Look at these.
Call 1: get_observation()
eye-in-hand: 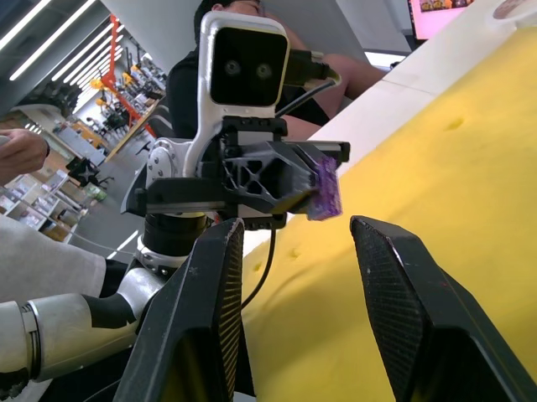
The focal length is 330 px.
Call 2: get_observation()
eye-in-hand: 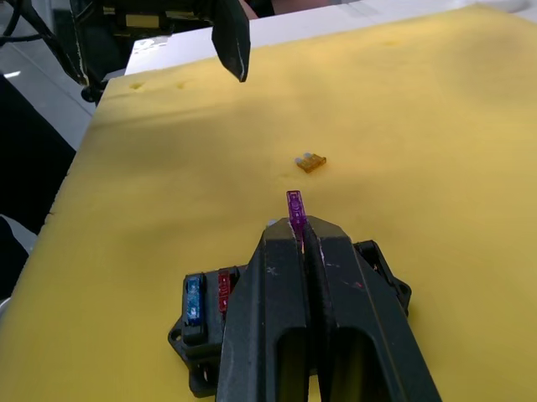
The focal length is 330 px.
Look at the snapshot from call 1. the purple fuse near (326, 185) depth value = 10.2 cm
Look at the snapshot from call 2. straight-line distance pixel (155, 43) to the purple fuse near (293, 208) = 52.1 cm
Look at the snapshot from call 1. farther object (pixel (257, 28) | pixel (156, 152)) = Pixel (156, 152)
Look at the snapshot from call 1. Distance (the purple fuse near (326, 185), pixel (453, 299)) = 5.0 cm
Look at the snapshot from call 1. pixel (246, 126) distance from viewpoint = 18.4 cm
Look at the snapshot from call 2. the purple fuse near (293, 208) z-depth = 10.0 cm
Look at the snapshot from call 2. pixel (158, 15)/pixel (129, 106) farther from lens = Pixel (129, 106)
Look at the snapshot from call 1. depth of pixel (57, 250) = 72.6 cm
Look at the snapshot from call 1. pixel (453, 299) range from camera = 6.1 cm
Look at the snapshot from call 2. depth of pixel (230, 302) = 6.5 cm
